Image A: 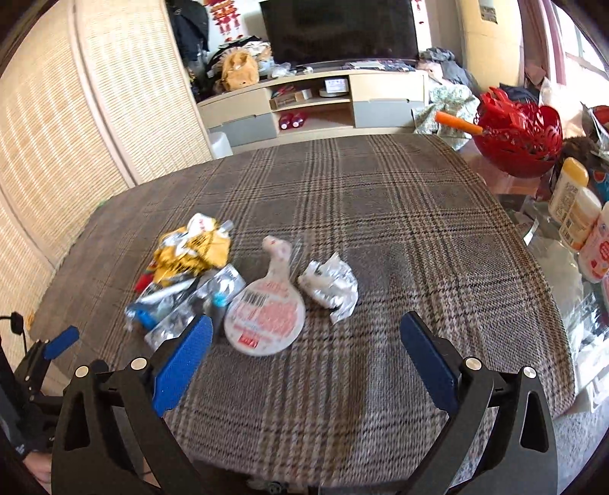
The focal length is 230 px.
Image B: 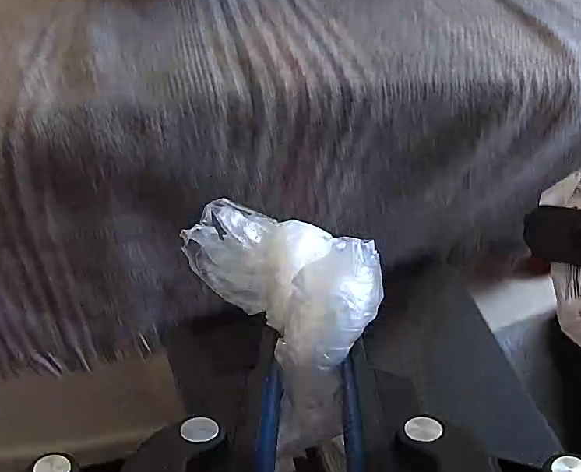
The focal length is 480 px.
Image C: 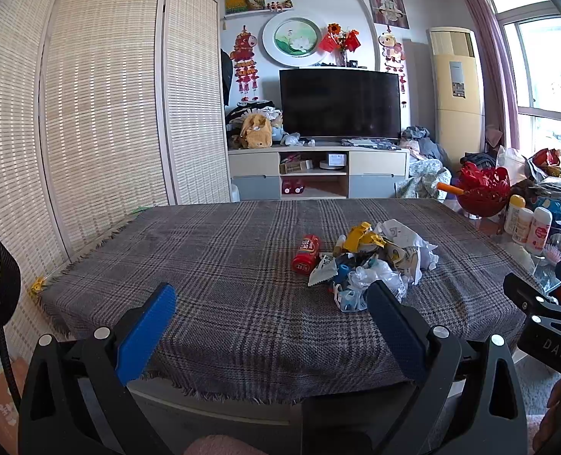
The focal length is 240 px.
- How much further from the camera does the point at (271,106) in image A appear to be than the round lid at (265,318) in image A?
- Approx. 109.1 cm.
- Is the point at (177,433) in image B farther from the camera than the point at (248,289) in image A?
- No.
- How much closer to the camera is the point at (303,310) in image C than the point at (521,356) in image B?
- 23.7 cm.
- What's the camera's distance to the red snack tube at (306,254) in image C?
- Approx. 36.9 cm.
